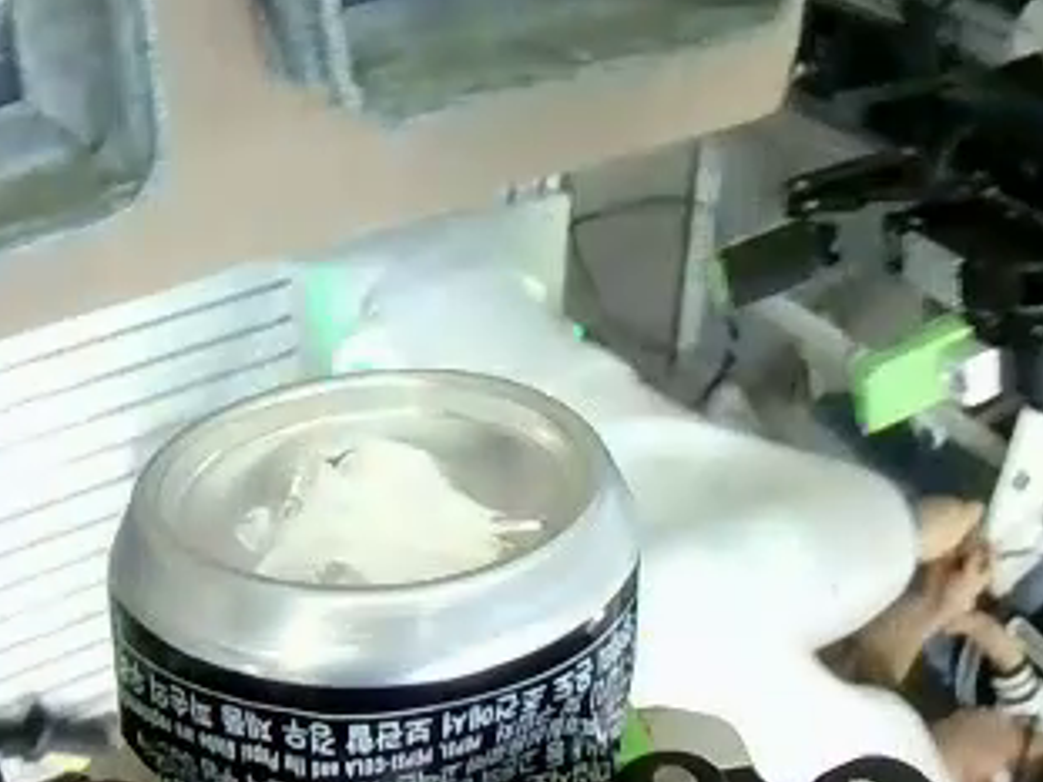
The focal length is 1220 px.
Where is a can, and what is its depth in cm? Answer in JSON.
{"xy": [373, 669], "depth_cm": 9.5}
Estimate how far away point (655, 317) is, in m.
2.371
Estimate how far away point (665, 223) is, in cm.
227.0
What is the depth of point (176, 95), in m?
0.575
